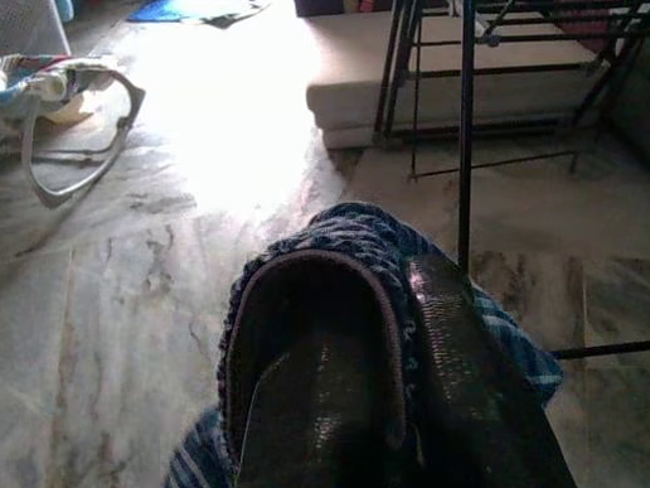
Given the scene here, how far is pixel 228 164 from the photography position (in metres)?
1.35

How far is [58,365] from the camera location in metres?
0.89

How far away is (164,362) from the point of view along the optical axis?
886 mm

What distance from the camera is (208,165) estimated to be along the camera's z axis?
1.35 meters

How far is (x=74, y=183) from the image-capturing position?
1.31m

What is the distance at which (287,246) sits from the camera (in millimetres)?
72

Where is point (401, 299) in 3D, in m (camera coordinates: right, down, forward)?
(0.010, 0.007, 0.067)

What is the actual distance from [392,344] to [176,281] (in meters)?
1.01

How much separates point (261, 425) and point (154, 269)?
3.478 feet

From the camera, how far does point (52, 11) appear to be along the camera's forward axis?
1.59 meters

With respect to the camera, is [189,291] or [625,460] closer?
[625,460]

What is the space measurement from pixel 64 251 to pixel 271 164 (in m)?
0.53

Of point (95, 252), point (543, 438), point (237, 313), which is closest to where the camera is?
point (543, 438)

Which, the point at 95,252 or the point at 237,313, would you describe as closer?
the point at 237,313

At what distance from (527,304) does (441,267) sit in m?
0.94

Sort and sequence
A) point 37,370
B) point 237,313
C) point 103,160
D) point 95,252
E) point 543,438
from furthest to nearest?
point 103,160 → point 95,252 → point 37,370 → point 237,313 → point 543,438

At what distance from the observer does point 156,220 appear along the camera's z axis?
46.68 inches

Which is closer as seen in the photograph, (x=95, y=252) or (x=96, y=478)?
(x=96, y=478)

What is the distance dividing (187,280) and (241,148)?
50.5cm

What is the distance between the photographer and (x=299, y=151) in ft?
4.53

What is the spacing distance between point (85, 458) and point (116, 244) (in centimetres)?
48.8

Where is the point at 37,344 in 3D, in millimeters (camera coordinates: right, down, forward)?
(-514, 180, 929)

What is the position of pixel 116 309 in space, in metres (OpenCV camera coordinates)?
(-0.394, 0.124, 0.981)
